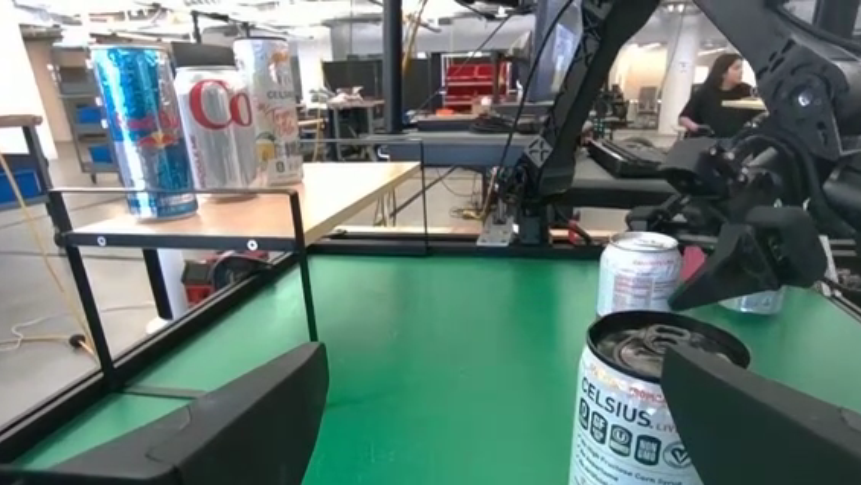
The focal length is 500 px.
Input: Moving sideways, through which edge could the Diet Coke can @ (212, 96) leave the frame after the shorter trip: right or left?
Output: left
Input: Where should a robot be, right or left of the blue Red Bull can @ (131, 67), to pull it away from the side edge of the picture it's nearest?
Output: right
Input: If the photo were flipped horizontally, which side would the blue Red Bull can @ (131, 67) be on, right or left?
Output: right
